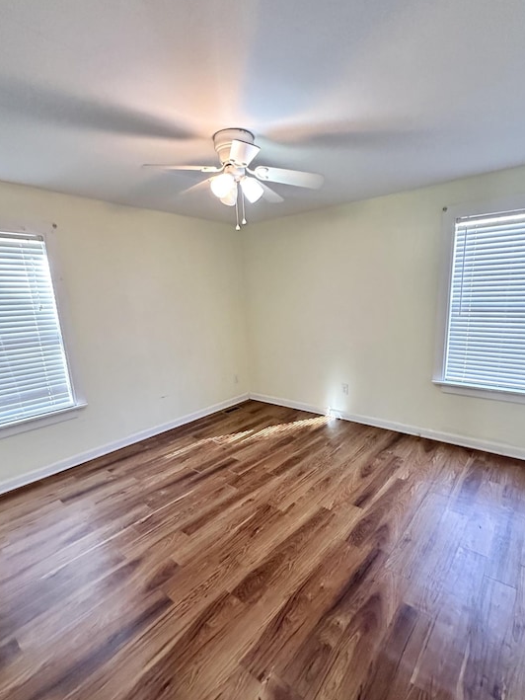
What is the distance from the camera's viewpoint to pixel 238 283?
4330mm

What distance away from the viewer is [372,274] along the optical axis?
3.24m

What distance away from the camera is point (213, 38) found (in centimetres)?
123

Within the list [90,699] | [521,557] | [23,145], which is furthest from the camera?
[23,145]

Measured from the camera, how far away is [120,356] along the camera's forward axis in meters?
3.25

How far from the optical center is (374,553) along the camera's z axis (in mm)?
1733

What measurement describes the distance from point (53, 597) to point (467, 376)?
3.26 m

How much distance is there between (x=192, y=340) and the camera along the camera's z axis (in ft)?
12.6

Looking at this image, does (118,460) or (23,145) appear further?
(118,460)

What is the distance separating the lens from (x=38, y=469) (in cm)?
275

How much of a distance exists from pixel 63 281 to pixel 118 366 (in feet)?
2.86

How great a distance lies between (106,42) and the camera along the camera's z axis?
1.24 m

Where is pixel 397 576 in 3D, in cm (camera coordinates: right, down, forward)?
(70, 117, 158)

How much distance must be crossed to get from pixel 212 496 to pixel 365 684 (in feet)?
4.81

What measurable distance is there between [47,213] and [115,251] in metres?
0.56

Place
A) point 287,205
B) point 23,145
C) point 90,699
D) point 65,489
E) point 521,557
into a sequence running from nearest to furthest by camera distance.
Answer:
point 90,699 < point 521,557 < point 23,145 < point 65,489 < point 287,205

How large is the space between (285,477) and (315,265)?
2265mm

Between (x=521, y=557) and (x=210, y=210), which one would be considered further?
(x=210, y=210)

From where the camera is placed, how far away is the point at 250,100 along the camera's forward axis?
157 cm

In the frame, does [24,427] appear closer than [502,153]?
No

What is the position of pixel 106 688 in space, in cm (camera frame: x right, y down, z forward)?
(-59, 129, 119)

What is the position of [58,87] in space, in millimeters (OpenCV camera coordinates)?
(-842, -1082, 1472)

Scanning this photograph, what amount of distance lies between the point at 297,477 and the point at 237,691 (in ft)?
4.81
